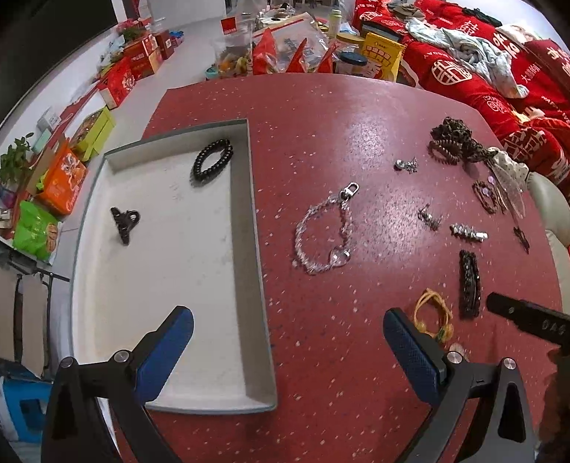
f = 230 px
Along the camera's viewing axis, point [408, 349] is 7 cm out.
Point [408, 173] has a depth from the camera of 26 cm.
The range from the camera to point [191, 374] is 16 cm.
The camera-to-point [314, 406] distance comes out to 15 cm.
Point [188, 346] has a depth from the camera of 17 cm.
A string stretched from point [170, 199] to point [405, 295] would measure 27 cm.
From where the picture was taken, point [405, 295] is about 19 cm away.
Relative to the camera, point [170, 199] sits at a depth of 23 cm.
